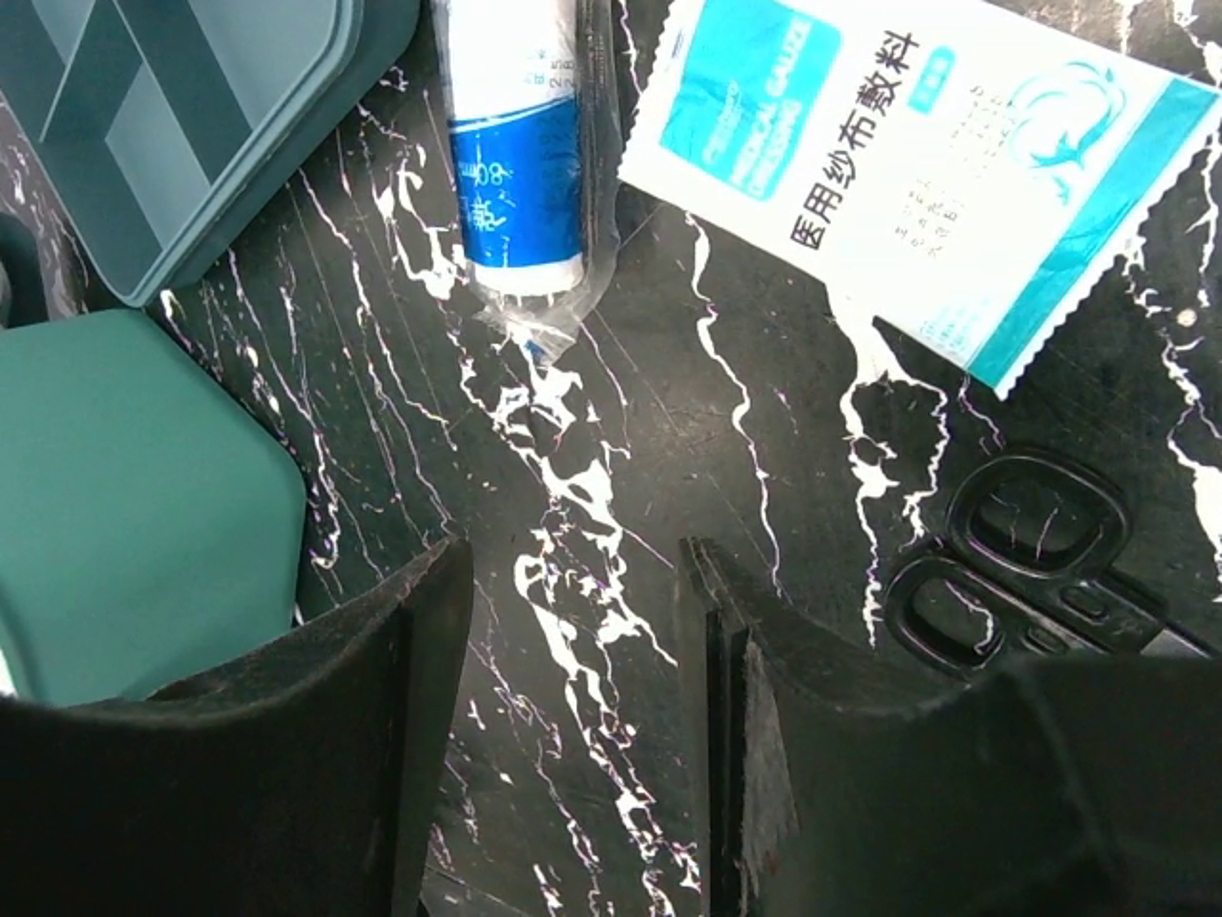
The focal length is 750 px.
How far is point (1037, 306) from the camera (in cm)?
14.2
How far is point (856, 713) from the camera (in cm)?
5.1
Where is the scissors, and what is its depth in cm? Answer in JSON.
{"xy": [1051, 602], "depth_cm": 16.1}
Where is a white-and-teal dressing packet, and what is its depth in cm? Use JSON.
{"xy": [951, 161], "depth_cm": 14.1}
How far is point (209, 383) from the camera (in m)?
0.347
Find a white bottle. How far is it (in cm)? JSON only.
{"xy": [506, 48], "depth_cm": 16.0}
